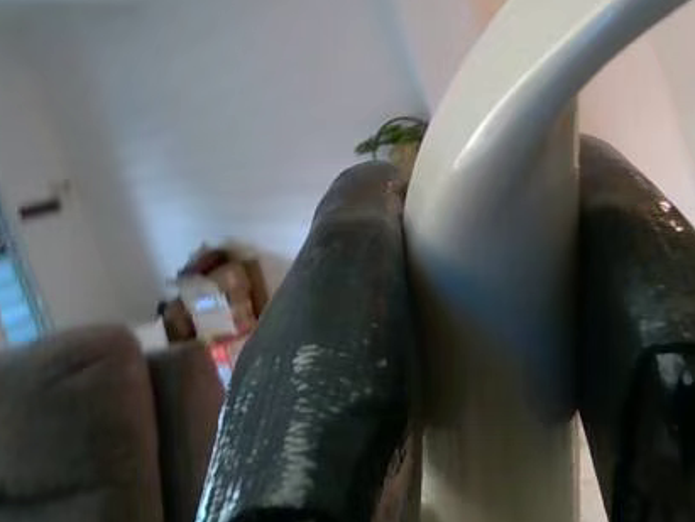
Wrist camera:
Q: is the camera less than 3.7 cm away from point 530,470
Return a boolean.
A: False
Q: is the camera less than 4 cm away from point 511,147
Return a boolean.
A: False
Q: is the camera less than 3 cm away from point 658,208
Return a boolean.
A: False
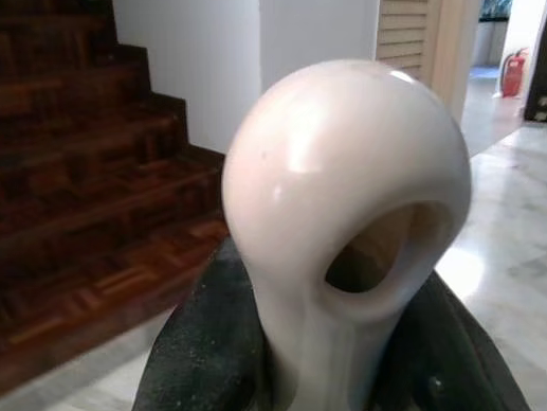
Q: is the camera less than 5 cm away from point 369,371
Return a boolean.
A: False
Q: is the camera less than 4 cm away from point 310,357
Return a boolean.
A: False
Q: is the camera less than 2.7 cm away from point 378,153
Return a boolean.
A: False
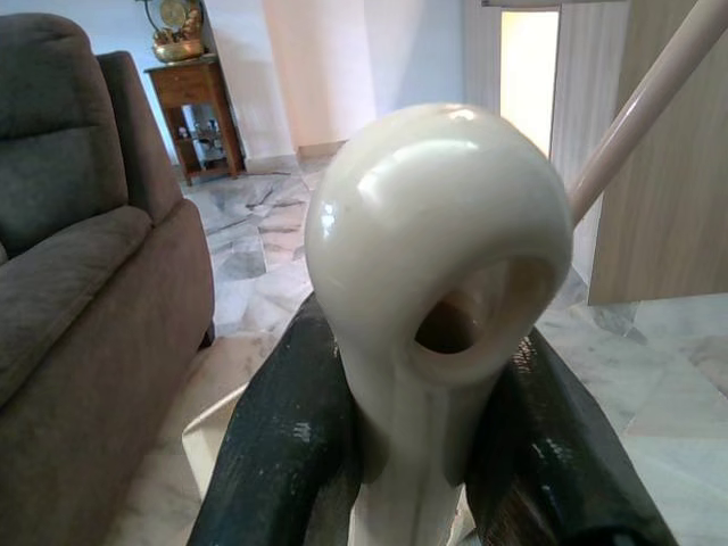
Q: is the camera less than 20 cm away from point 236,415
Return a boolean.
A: True
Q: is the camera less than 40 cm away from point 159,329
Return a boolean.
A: False
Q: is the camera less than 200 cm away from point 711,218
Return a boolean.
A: True
